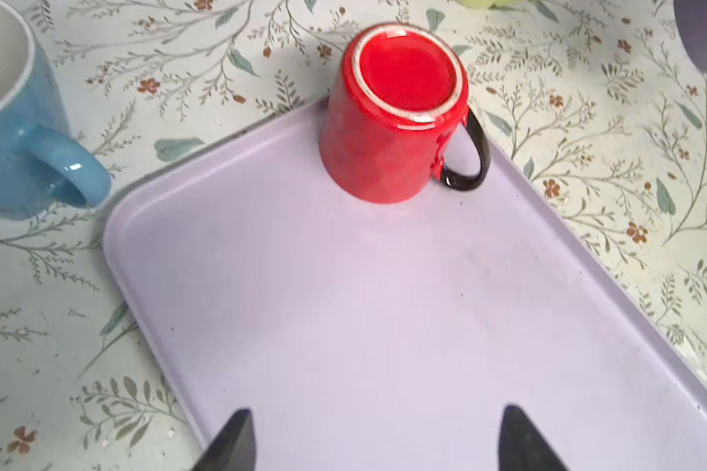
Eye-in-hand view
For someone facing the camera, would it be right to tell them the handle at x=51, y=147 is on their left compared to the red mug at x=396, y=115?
No
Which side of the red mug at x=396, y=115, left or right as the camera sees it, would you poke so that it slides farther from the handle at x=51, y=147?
Left
